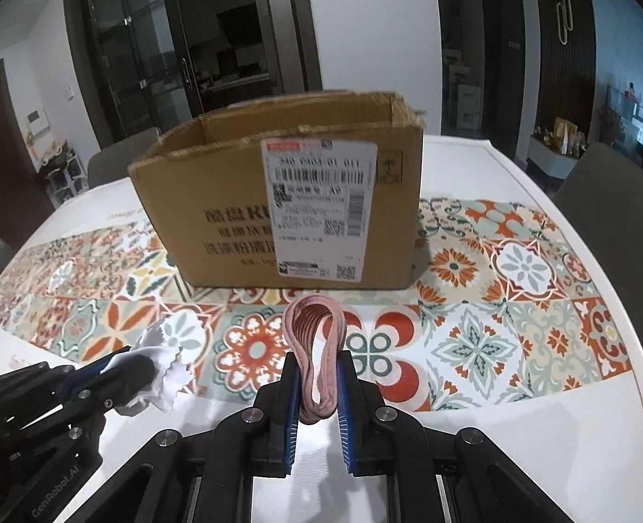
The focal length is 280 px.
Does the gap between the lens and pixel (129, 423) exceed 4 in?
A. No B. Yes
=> B.
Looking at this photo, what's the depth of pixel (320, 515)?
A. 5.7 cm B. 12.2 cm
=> B.
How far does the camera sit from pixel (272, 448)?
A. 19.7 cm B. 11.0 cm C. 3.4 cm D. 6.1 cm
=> D.
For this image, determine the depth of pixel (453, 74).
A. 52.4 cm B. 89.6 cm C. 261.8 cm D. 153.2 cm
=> C.
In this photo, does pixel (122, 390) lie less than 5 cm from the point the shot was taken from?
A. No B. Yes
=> A.
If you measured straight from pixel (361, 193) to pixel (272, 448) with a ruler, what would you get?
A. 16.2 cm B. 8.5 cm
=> A.
